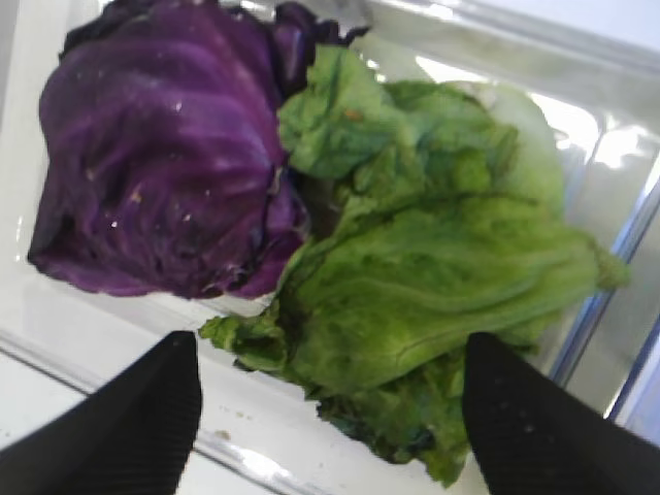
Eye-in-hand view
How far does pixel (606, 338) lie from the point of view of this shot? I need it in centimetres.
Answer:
about 16.4 centimetres
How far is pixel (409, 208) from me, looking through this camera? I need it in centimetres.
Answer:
about 13.5 centimetres
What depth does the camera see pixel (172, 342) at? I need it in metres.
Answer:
about 0.109 metres
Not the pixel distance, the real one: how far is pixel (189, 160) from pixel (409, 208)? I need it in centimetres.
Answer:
about 6.5 centimetres
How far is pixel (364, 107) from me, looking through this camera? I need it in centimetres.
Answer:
about 13.3 centimetres
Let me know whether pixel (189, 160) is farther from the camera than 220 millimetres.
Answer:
nope
